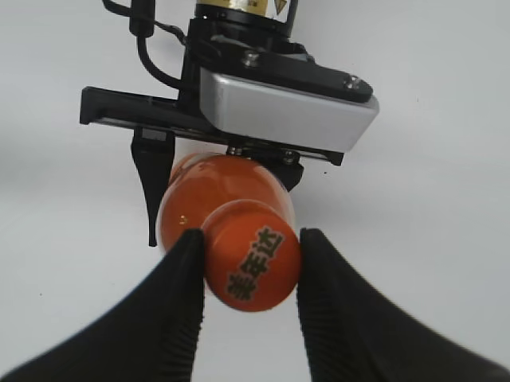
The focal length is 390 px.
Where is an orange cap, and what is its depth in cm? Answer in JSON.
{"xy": [252, 247], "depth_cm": 10.9}
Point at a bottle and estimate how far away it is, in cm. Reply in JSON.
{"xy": [225, 195], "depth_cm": 14.9}
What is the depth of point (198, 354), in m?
0.357
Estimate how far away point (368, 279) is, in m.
0.384
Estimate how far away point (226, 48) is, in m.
0.154
